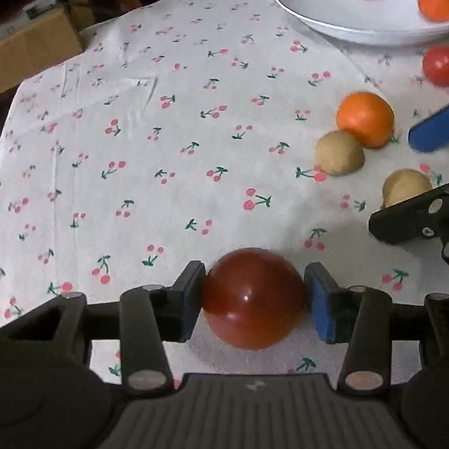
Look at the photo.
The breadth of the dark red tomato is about 0.040 meters.
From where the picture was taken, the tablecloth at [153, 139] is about 0.243 meters away.
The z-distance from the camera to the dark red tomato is 0.126 meters.
